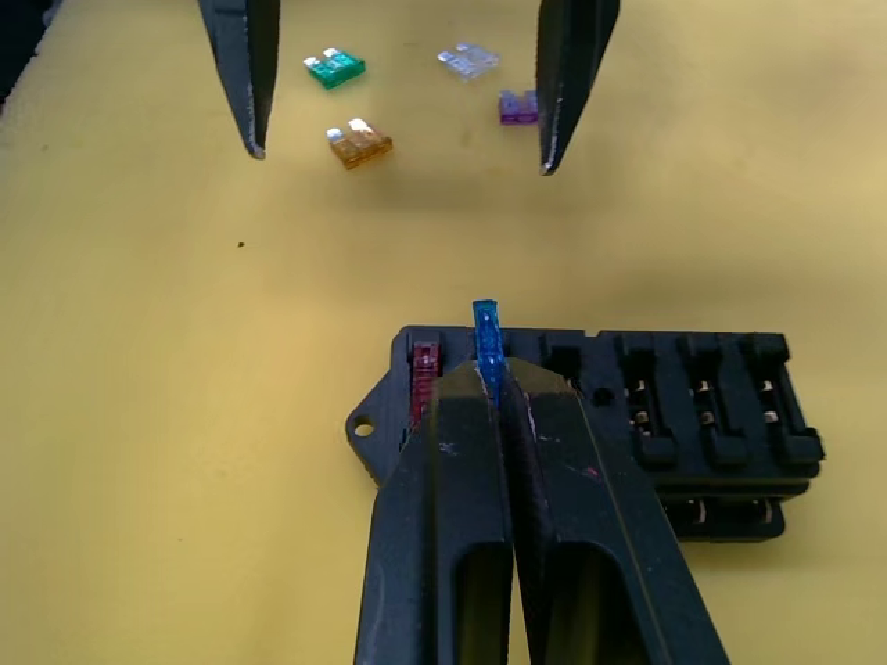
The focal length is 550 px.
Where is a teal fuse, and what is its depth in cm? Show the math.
Pixel: (337, 65)
Endpoints: (313, 76), (352, 56)
Apparent size = sqrt((352 - 313)**2 + (76 - 56)**2) = 44 px
Actual size ~ 1.7 cm
Depth = focal length * actual size / apparent size = 550 * 1.7 / 44 = 21.2 cm
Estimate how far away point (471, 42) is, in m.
0.224
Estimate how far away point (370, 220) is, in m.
0.175
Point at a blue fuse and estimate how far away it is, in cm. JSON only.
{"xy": [488, 335], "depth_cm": 10.6}
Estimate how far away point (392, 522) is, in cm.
6.2
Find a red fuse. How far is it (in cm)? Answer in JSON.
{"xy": [426, 352], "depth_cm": 12.4}
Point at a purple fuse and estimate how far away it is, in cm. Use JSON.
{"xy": [519, 110], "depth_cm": 20.0}
